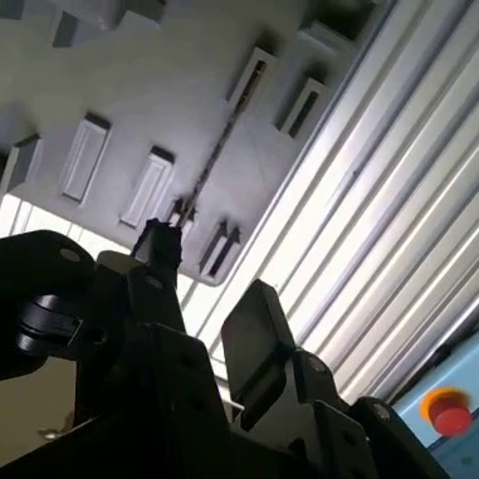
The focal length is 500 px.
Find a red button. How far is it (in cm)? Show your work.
Position in the image: (449, 414)
Edge pixels: (442, 396), (457, 433)
Size in the image = sqrt((457 - 442)**2 + (433 - 396)**2) = 40 px
True size ~ 3.0 cm
Distance = focal length * true size / size in the image = 500 * 3.0 / 40 = 37.5 cm
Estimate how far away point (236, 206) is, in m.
0.346
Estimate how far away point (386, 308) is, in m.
0.387
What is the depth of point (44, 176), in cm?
34.1
